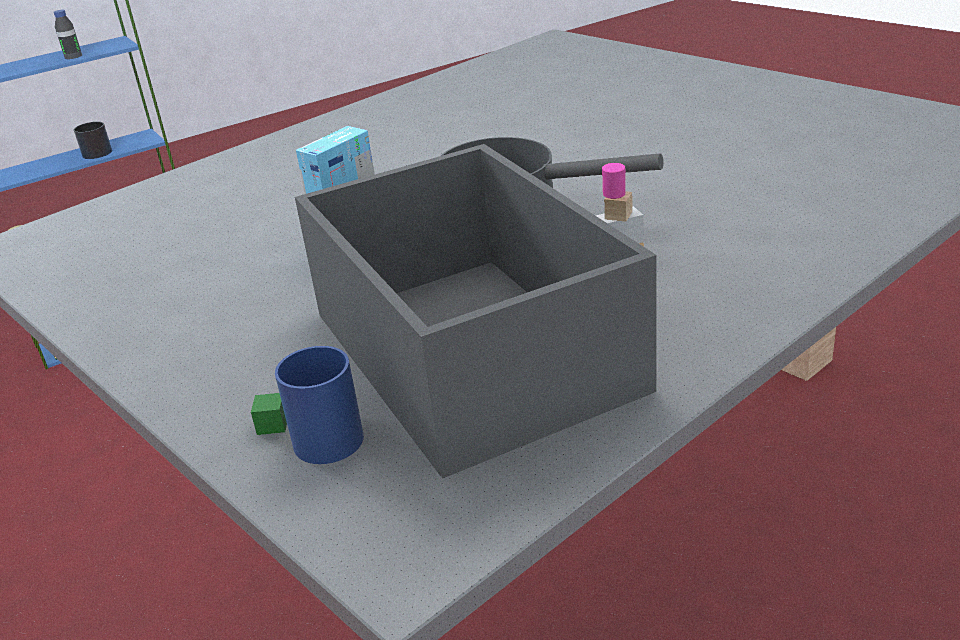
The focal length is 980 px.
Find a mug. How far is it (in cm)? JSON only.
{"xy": [320, 407], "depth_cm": 98.0}
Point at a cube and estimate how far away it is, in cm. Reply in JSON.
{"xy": [618, 208], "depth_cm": 126.9}
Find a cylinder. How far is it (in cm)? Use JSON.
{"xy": [613, 180], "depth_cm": 125.4}
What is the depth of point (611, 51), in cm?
211.8
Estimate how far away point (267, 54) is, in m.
4.693
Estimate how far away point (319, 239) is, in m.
1.138
